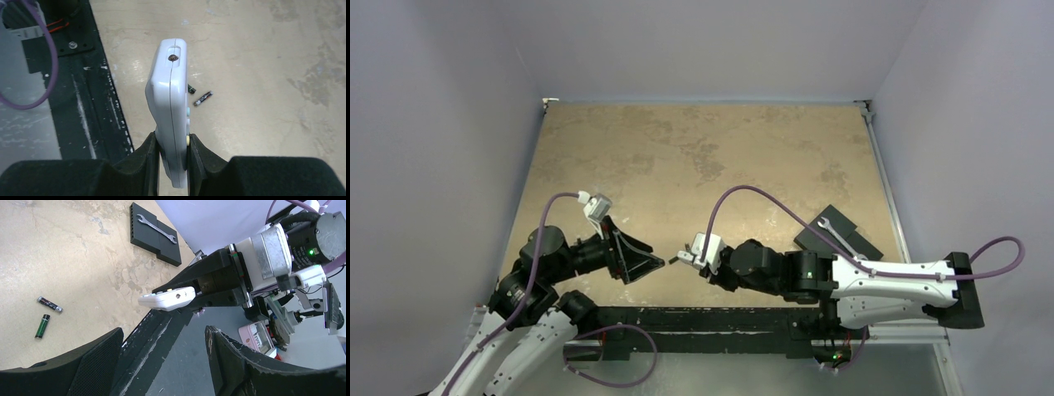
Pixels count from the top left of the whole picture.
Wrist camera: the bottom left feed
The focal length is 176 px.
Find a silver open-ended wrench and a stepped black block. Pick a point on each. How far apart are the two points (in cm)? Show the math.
Silver open-ended wrench: at (156, 228), depth ≈ 60.8 cm
Stepped black block: at (168, 255), depth ≈ 60.9 cm
Gap across the image ≈ 10.1 cm
Depth gap = 60.9 - 60.8 = 0.1 cm
Straight-line distance = √(gap across the image² + depth gap²) = √(10.1² + 0.1²) = 10.1 cm
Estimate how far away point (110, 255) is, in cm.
46.9
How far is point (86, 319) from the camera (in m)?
0.36
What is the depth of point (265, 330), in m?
0.87
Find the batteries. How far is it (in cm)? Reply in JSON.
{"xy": [50, 304], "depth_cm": 32.1}
